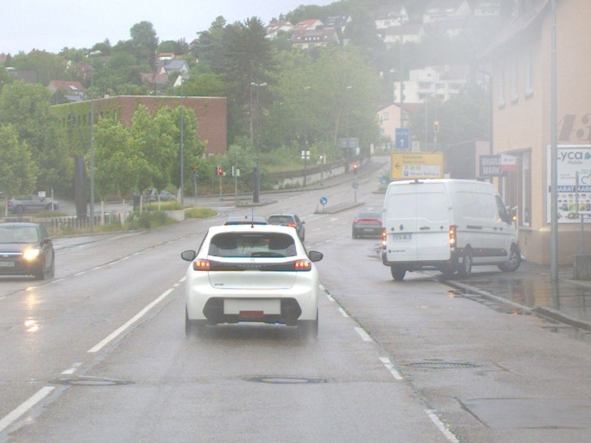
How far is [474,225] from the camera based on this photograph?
50.1 m

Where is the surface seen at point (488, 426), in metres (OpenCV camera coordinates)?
(1.45, 1.53, 15.12)

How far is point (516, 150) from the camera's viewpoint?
64.9m

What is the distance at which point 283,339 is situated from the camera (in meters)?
24.7

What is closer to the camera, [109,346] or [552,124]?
[109,346]

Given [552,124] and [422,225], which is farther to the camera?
[552,124]

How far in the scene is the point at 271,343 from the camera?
24.7 m

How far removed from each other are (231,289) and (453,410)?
28.5ft

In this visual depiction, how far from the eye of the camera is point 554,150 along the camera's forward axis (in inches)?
2298

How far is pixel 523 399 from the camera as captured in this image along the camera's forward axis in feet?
55.4

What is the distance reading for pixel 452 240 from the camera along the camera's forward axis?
5001cm

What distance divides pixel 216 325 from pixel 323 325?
1.29 m

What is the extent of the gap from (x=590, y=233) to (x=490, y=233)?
23.8 ft

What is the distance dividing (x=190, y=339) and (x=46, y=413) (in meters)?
8.73

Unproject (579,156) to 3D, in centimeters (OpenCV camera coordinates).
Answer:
(807, -184, 5741)

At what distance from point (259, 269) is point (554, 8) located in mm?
34254

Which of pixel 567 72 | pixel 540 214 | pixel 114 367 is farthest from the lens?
pixel 540 214

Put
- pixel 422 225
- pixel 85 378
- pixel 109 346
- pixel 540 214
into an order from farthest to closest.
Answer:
pixel 540 214
pixel 422 225
pixel 109 346
pixel 85 378

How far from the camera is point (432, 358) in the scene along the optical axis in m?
21.9

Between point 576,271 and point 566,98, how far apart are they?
11.2 meters

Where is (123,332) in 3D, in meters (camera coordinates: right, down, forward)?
(-2.19, 1.41, 25.64)

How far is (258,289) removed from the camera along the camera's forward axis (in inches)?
967

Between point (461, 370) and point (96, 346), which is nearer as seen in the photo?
point (461, 370)
